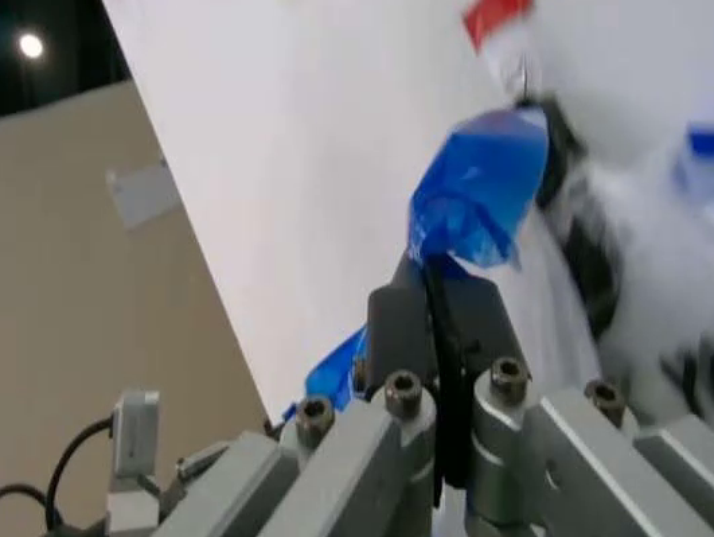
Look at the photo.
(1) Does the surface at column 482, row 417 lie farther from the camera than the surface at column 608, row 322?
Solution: No
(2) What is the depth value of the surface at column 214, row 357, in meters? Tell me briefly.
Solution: 2.16 m from the camera.
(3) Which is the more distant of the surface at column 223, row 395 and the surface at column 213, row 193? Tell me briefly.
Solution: The surface at column 223, row 395, I'd say.
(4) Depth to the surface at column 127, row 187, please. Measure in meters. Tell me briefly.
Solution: 2.14 m.
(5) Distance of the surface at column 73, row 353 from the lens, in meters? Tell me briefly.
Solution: Around 1.89 m.
